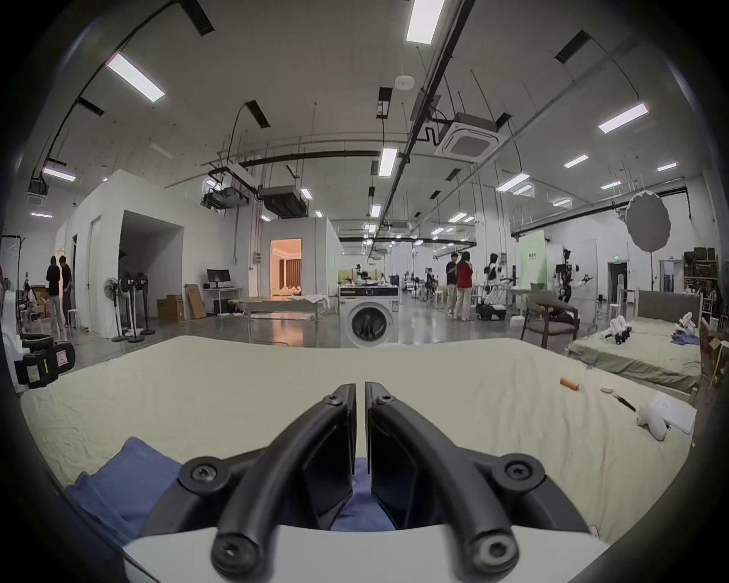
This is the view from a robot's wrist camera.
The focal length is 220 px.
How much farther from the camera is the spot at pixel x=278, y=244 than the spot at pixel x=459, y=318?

7.1 feet more distance.

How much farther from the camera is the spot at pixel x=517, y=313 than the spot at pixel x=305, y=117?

2.4 feet more distance.

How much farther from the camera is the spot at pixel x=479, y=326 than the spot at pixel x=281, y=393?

11.0 feet more distance.

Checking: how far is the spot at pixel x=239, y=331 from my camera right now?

I'd estimate 12.0 feet.

